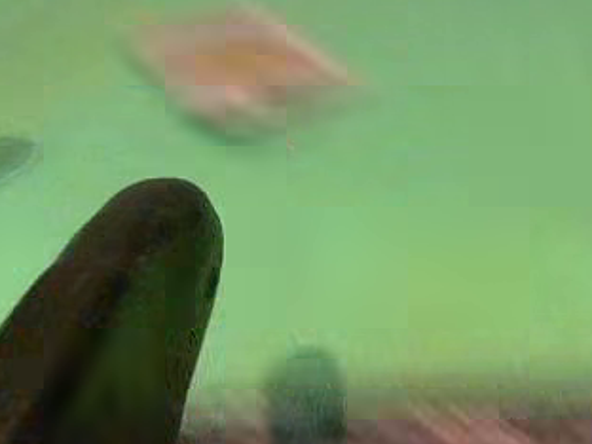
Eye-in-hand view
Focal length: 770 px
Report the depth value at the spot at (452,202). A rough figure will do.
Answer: ~25 cm.
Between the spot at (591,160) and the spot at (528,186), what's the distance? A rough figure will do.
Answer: ~3 cm.
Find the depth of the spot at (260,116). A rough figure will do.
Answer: ~32 cm.
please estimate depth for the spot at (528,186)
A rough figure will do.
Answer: ~25 cm.
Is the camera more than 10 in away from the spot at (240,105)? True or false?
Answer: True.
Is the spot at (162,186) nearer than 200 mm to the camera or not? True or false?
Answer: True.
